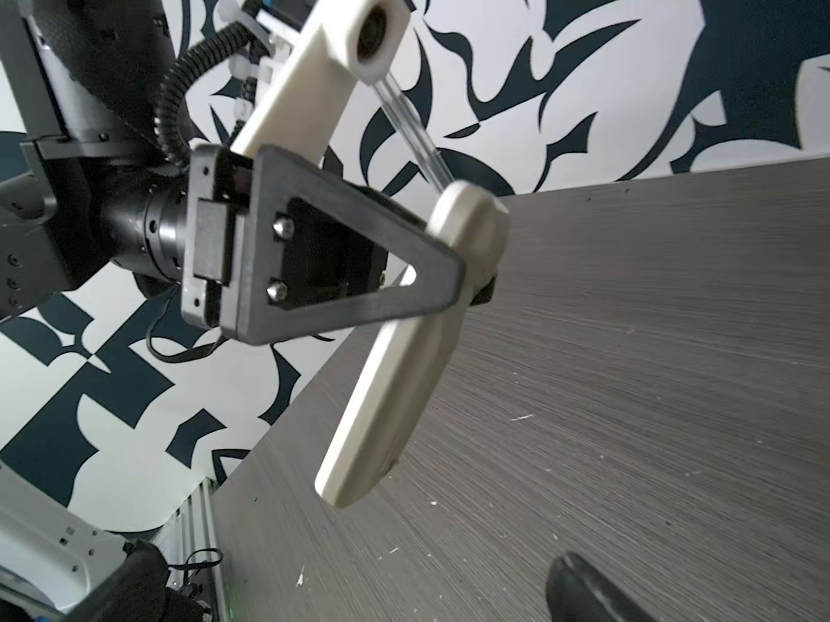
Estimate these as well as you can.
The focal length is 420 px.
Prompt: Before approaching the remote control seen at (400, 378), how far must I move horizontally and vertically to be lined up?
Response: 0.018 m to the right, then 0.004 m up

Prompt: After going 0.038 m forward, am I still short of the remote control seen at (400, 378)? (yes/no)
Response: yes

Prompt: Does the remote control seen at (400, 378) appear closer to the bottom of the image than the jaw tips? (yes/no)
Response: no

